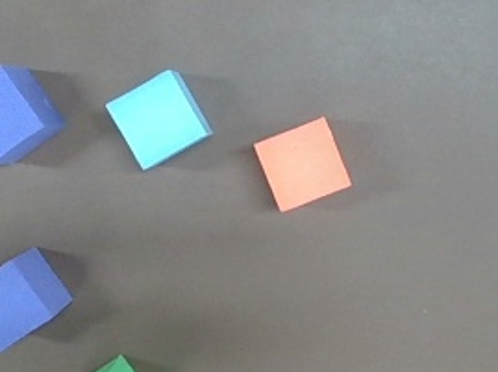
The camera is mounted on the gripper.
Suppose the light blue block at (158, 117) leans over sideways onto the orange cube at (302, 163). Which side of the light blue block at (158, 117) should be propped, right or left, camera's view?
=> right
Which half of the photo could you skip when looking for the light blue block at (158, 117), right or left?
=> right
